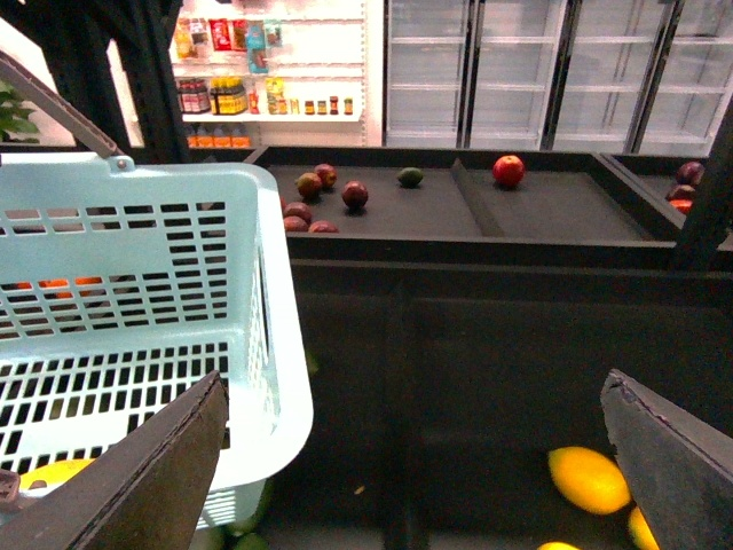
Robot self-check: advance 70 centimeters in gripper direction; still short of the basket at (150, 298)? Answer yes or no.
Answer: No
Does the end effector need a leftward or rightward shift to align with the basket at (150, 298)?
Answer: Going by the photo, left.
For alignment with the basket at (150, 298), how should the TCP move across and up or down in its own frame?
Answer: It's 22.4 centimeters to the left and 17.1 centimeters down in the gripper's frame.
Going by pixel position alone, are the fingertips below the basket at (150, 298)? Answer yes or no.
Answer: Yes.
